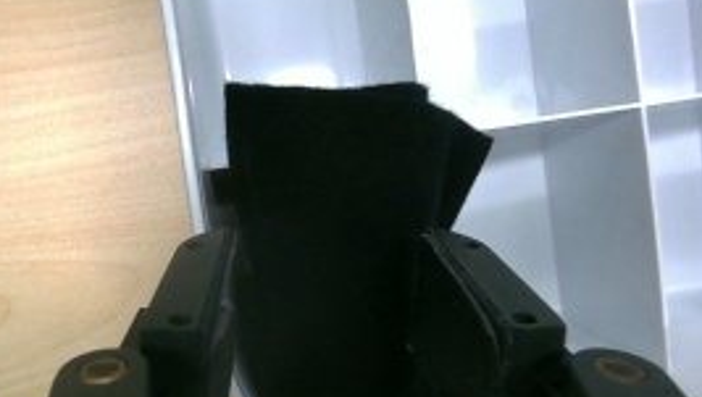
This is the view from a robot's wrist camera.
distance camera to the table located at column 43, row 122: 19.0 cm
measured depth of the white tray located at column 561, row 43: 20.4 cm
distant one of the spot at column 621, row 224, the spot at column 550, row 235: The spot at column 550, row 235
the spot at column 608, row 303 range from camera: 19.7 cm
the spot at column 140, row 38 depth: 19.8 cm
the spot at column 27, row 301 depth (from camera): 18.8 cm
the spot at column 574, row 145 distance to camera: 20.5 cm
